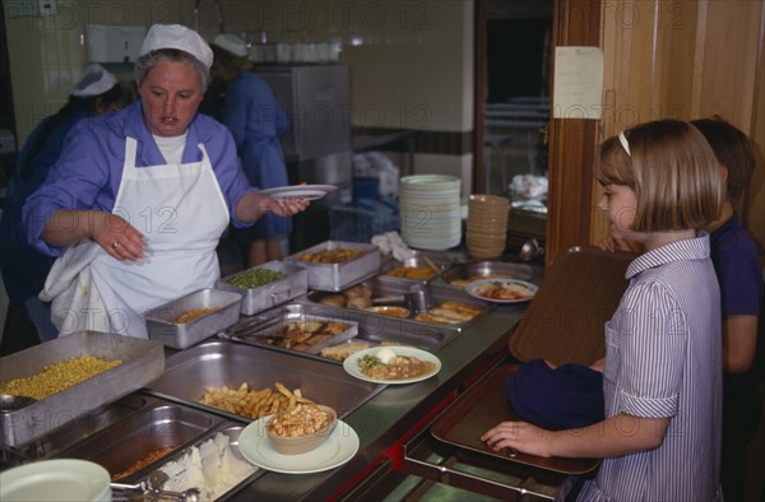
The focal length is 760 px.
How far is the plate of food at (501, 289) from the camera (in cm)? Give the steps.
Edges: (465, 288), (536, 293)
True size ≈ 24.3 cm
Size in pixels = √((536 - 465)² + (293 - 288)²) = 71 px
Distance = focal length × true size / size in pixels = 760 × 24.3 / 71 = 260.1 cm
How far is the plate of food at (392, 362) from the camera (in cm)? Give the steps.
Edges: (342, 365), (441, 365)
True size ≈ 24.7 cm
Size in pixels = 441 - 342 = 99 px
Distance = focal length × true size / size in pixels = 760 × 24.7 / 99 = 189.6 cm
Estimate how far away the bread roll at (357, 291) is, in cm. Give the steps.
Edges: (343, 293), (372, 292)
True size ≈ 9.9 cm
Size in pixels = √((372 - 343)² + (293 - 292)²) = 29 px
Distance = focal length × true size / size in pixels = 760 × 9.9 / 29 = 259.4 cm
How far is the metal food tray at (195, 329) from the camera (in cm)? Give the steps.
Edges: (148, 338), (242, 298)
True size ≈ 28.0 cm
Size in pixels = √((242 - 148)² + (338 - 298)²) = 102 px
Distance = focal length × true size / size in pixels = 760 × 28.0 / 102 = 208.6 cm
